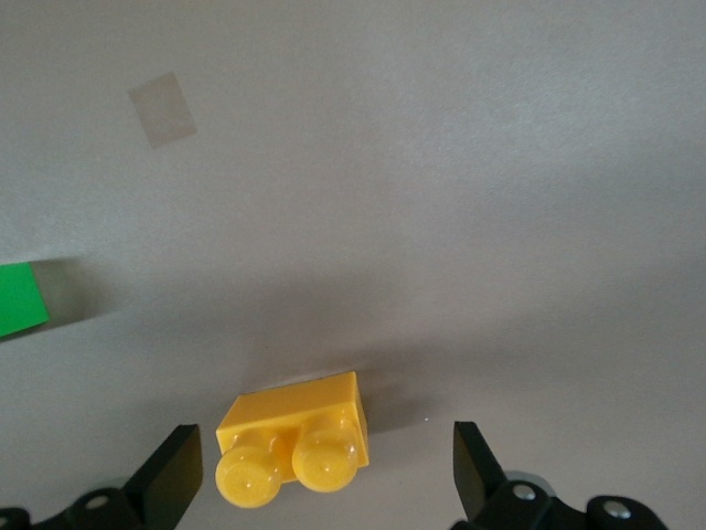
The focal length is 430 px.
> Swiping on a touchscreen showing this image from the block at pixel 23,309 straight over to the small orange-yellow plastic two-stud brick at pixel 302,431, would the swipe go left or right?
right
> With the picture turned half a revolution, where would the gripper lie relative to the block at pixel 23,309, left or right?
left
